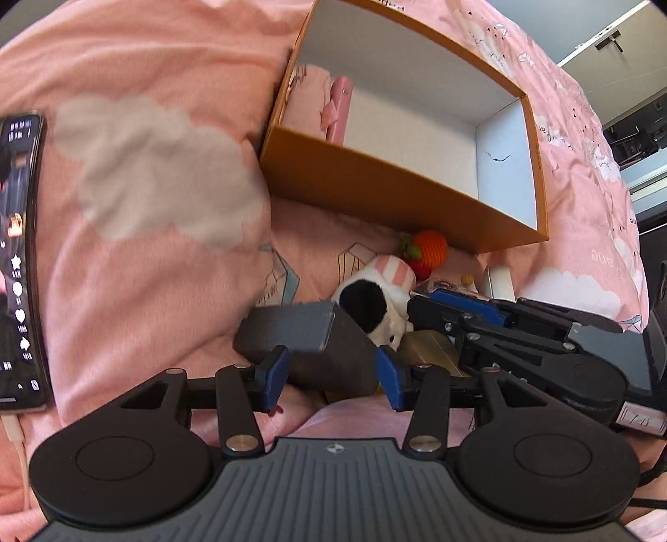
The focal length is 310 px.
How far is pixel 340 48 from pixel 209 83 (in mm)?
205

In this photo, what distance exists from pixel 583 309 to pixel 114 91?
49.5 centimetres

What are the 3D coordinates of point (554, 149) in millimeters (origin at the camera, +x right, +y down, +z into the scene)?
(500, -293, 529)

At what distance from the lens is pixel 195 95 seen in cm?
17.8

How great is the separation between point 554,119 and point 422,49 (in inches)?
24.27

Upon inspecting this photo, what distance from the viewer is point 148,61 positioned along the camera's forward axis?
0.143 metres

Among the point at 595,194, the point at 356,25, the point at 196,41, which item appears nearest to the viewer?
the point at 196,41

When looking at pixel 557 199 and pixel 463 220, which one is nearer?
pixel 463 220

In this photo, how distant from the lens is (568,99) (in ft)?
2.447

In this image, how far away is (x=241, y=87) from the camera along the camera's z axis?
0.213 metres

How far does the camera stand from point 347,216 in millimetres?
306

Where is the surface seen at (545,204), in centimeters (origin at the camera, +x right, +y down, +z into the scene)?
(23.7, -8.3, 28.3)

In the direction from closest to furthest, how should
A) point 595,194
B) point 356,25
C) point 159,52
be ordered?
point 159,52 → point 356,25 → point 595,194

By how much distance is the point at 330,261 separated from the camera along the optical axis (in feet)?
0.946

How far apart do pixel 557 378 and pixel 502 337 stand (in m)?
0.040

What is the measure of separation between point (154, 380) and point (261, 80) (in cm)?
25.9

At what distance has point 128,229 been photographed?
5.15 inches

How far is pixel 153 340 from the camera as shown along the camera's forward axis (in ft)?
0.420

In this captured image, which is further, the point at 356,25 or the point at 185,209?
the point at 356,25

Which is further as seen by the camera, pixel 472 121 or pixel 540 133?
pixel 540 133

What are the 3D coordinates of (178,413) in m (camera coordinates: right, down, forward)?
(-0.040, 0.035, 0.068)

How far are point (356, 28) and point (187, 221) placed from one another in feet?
0.962

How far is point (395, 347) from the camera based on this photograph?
244 mm
